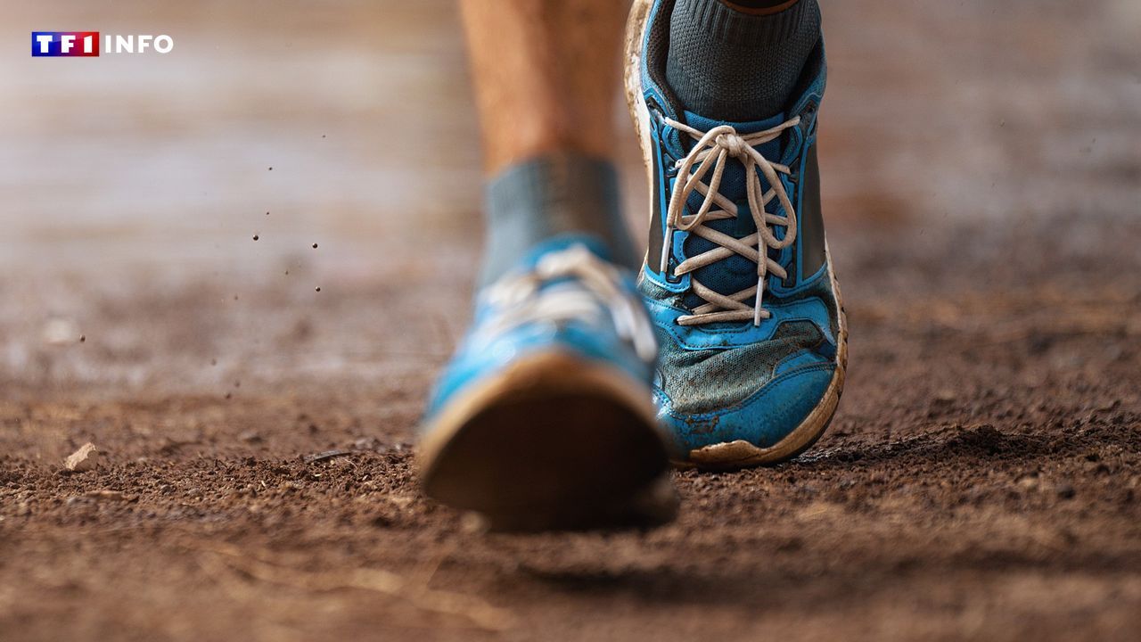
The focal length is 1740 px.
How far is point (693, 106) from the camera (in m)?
0.965
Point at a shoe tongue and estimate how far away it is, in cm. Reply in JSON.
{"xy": [742, 224], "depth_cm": 96.7}
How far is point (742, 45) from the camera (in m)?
0.938
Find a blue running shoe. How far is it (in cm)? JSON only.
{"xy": [553, 401], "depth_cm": 70.7}
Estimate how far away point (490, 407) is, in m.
0.708
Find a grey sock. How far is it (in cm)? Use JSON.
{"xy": [553, 209], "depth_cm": 77.5}
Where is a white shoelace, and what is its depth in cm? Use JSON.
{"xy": [727, 208], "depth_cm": 95.9}
